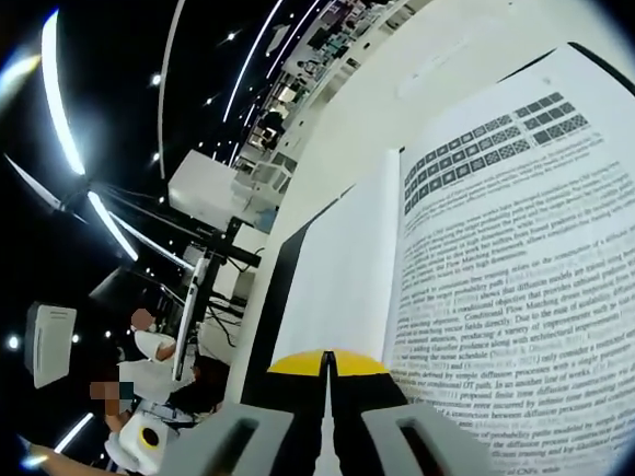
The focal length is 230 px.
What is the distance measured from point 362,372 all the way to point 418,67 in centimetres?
35.6

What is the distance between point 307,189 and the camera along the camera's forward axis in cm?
44.1

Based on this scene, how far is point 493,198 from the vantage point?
8.2 cm

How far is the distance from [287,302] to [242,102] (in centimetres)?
596.4

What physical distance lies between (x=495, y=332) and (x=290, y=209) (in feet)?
1.523

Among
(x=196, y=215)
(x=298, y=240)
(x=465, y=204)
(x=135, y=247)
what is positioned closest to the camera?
(x=465, y=204)

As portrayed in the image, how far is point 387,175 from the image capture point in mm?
175

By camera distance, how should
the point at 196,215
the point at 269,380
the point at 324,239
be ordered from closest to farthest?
the point at 269,380, the point at 324,239, the point at 196,215

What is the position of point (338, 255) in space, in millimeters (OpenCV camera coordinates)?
(19, 15, 202)

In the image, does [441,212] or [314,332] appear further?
[314,332]

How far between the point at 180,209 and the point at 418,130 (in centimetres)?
532.3

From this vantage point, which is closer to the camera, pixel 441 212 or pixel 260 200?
pixel 441 212

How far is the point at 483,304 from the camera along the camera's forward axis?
68 millimetres

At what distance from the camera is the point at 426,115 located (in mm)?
177

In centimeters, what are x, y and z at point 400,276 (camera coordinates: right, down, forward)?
(4.5, 2.0, 11.8)

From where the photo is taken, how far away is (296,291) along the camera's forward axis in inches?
10.43

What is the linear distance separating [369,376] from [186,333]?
0.444 meters

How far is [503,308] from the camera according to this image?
0.198ft

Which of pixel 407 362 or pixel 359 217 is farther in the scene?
pixel 359 217

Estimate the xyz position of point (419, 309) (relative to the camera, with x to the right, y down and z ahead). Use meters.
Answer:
(0.047, 0.033, 0.096)

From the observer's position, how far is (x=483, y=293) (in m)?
0.070

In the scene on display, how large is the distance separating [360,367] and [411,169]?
5.20 inches

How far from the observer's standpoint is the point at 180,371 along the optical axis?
1.179 ft
